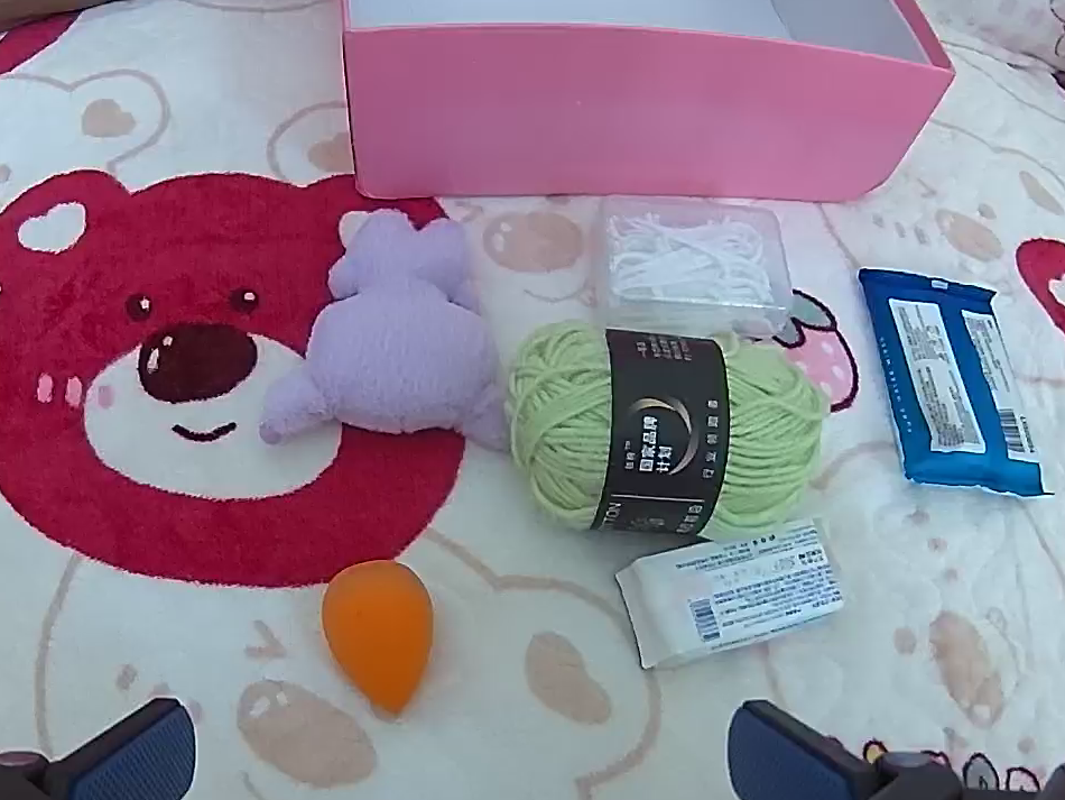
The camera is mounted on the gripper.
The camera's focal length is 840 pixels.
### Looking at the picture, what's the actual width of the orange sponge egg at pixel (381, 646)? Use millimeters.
39 mm.

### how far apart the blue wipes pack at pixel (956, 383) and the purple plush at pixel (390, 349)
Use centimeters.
26.3 cm.

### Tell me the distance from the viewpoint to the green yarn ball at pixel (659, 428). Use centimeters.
27.6 cm.

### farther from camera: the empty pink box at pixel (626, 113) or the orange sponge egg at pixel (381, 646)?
The empty pink box.

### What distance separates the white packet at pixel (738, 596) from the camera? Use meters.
0.302 m.

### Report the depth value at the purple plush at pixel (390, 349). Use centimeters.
32.0 cm.

